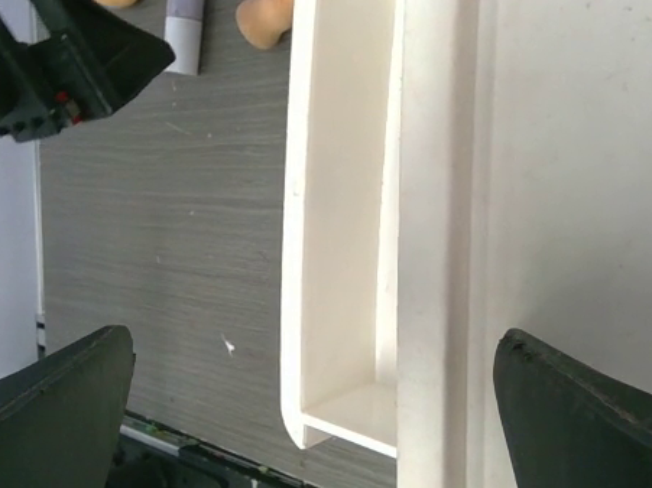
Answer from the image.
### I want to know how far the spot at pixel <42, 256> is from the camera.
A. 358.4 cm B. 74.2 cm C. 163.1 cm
B. 74.2 cm

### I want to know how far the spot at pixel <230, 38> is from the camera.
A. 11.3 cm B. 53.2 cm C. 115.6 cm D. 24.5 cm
B. 53.2 cm

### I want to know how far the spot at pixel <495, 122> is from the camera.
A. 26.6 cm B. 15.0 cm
B. 15.0 cm

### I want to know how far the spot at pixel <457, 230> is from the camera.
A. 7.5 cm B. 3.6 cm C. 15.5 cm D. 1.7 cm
C. 15.5 cm

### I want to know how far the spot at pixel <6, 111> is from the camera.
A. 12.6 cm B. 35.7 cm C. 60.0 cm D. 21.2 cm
B. 35.7 cm

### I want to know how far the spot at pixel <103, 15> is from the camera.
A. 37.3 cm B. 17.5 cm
A. 37.3 cm

